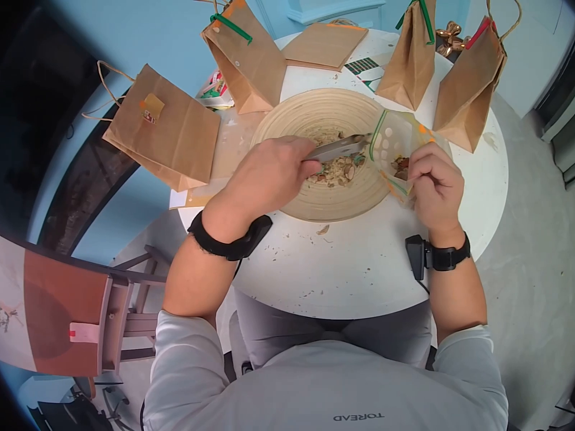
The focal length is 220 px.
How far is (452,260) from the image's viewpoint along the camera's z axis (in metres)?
0.243

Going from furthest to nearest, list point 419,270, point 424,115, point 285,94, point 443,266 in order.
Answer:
1. point 285,94
2. point 424,115
3. point 419,270
4. point 443,266

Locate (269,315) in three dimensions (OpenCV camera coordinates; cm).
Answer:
(-4.2, 22.0, 45.4)

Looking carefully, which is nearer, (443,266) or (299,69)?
(443,266)

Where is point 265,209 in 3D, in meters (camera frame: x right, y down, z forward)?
(-0.025, -0.007, 0.251)

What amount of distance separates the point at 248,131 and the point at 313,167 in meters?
0.281

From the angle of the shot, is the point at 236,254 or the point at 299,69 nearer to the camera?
the point at 236,254

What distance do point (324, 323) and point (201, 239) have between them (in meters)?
0.441

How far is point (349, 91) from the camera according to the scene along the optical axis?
40.9 cm

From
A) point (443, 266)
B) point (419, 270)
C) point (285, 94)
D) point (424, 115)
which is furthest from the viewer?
point (285, 94)

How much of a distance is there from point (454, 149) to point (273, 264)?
44.8 centimetres

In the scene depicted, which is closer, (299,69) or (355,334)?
(355,334)

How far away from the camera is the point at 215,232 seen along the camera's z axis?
242mm

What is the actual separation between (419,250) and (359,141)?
0.603 ft

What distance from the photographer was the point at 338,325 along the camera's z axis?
1.760 ft

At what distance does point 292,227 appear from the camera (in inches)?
16.04

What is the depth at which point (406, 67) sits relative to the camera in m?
0.338

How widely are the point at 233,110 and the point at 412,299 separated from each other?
23.92 inches

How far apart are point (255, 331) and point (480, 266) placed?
37.58 inches

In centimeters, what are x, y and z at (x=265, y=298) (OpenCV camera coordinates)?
(-4.1, 15.3, 38.6)

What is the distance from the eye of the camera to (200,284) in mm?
260

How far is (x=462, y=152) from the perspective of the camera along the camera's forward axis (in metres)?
0.349

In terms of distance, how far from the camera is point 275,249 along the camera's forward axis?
0.405m
